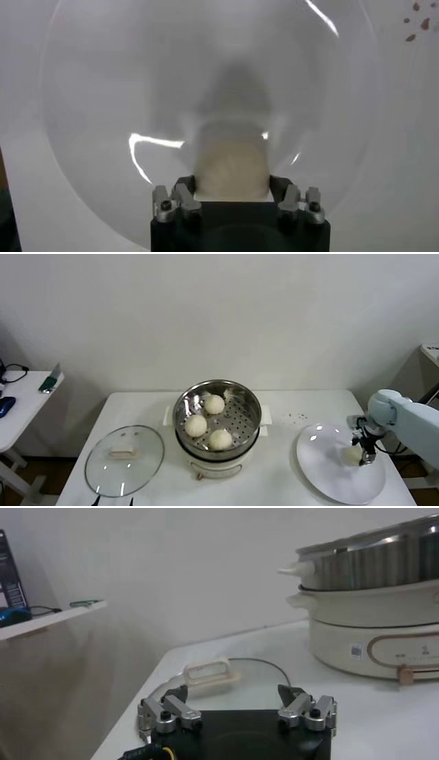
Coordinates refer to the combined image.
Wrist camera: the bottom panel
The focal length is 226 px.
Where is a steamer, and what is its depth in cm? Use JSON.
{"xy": [373, 611], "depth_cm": 31.4}
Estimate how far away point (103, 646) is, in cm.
80.1
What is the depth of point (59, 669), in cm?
84.0
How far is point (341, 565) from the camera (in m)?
0.32
